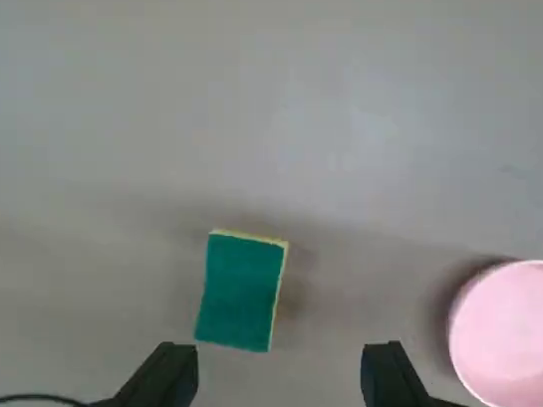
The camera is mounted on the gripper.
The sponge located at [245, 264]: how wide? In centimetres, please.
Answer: Looks like 6.5 cm.
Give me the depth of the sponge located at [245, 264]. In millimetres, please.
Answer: It's 341 mm away.
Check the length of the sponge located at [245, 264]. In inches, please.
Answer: It comes to about 4.0 in.
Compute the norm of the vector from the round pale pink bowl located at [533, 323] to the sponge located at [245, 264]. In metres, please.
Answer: They're about 0.271 m apart.
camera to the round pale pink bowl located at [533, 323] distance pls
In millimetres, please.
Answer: Close to 354 mm.
